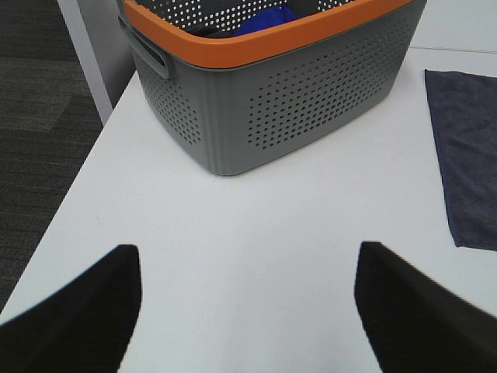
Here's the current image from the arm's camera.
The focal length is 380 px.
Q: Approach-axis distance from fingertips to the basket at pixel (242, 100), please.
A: 283 mm
